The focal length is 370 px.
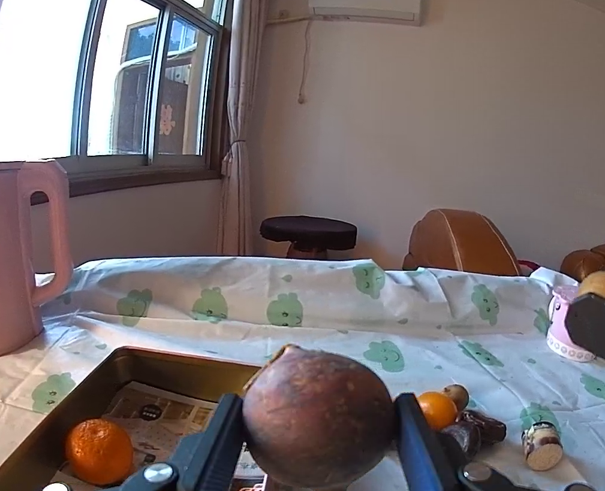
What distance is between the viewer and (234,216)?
7.900 feet

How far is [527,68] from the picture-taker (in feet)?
6.860

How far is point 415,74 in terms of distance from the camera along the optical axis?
2.313 meters

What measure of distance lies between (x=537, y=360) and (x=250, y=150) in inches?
96.43

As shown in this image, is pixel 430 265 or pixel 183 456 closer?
pixel 183 456

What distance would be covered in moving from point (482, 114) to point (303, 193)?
55.90 inches

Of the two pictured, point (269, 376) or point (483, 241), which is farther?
point (483, 241)

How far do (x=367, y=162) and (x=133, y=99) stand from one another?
157.4cm

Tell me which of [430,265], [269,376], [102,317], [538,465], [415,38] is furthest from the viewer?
[415,38]

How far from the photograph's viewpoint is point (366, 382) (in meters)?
0.099

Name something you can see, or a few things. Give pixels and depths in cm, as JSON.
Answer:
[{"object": "brown fruit", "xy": [317, 418], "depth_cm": 8.9}]

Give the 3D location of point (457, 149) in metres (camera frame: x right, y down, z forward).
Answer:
(1.058, -0.704, 2.340)

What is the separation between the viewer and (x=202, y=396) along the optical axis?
0.276 metres

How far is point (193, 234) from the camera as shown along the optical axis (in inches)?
84.45

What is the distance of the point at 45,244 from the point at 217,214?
4.575 feet

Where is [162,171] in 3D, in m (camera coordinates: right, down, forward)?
(-0.717, -0.402, 1.783)

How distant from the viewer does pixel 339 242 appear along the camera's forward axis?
215.7 centimetres

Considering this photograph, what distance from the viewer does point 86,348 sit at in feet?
1.101
